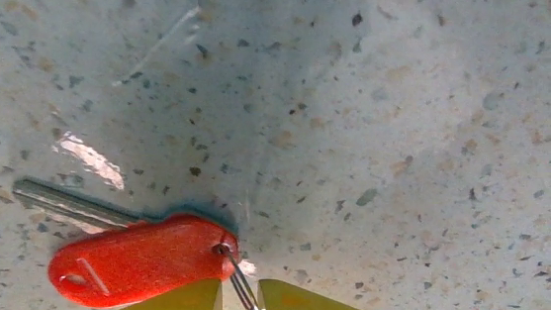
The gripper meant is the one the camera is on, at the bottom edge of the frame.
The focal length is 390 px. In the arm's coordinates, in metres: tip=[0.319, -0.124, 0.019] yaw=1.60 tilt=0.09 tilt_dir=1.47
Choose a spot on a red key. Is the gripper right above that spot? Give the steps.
Red key: at (137, 262)
Going straight down, the gripper lands at: (236, 273)
Offset right in the picture ≈ -0.025 m
Offset up in the picture ≈ 0.007 m
Picture right, in the arm's axes = (cos(yaw), sin(yaw)) = (cos(1.60), sin(1.60)) = (-0.029, 1.000)
Picture up, in the arm's axes = (-sin(yaw), cos(yaw)) = (-1.000, -0.029)
Move = offset right × picture right + offset up × picture up = -0.025 × (-0.029, 1.000) + 0.007 × (-1.000, -0.029) = (-0.006, -0.025) m
New position = tip + move = (0.319, -0.124) + (-0.006, -0.025) = (0.313, -0.149) m
Distance to move = √((-0.006)² + (-0.025)²) = 0.026 m
Lined up (within 0.02 m)? 0.026 ≥ 0.02, so no
